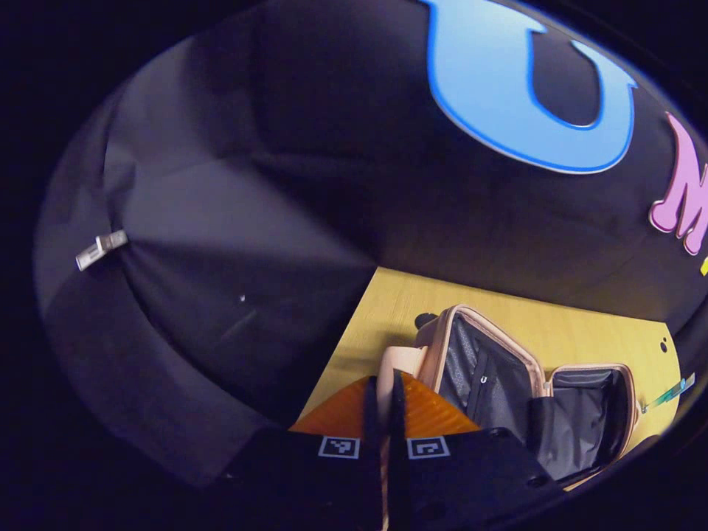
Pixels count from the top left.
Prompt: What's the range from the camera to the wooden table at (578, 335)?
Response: 33.4 cm

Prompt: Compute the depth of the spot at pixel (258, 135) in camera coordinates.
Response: 28.9 cm

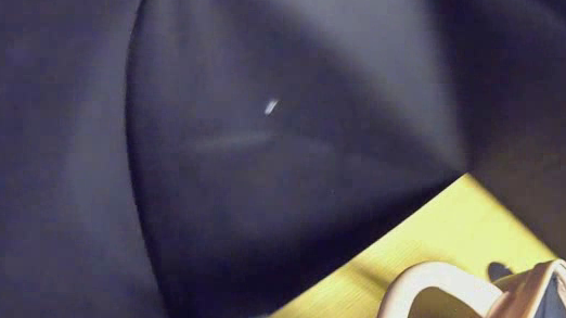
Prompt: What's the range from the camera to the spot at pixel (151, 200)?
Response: 47.7 cm

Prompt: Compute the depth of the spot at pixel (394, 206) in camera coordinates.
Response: 55.2 cm

